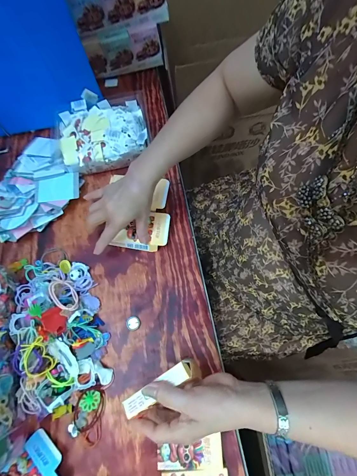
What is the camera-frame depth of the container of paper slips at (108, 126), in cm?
56.3
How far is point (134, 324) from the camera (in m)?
0.438
